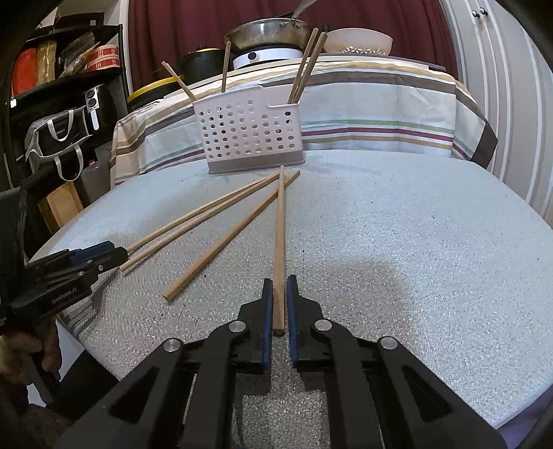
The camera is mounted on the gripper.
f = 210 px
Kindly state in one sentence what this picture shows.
The picture shows a robotic gripper over a speckled grey surface with wooden sticks on it, with a white perforated container and cookware in the background.
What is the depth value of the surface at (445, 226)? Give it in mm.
about 152 millimetres
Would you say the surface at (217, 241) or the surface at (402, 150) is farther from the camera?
the surface at (402, 150)
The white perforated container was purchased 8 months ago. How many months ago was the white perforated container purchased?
The white perforated container was purchased 8 months ago.
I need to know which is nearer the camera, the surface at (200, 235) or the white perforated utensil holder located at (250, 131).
the surface at (200, 235)
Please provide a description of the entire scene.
Several slender wooden sticks lie on a rounded, speckled grey surface, near a white perforated container that holds more wooden pieces. Behind them are a striped cloth, dark cookware and a pale bowl, with a dark red curtain beyond. Black gripper parts are visible at the bottom and left edges.
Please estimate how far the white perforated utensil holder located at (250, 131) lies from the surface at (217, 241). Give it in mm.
about 224 millimetres
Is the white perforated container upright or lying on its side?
It is upright.
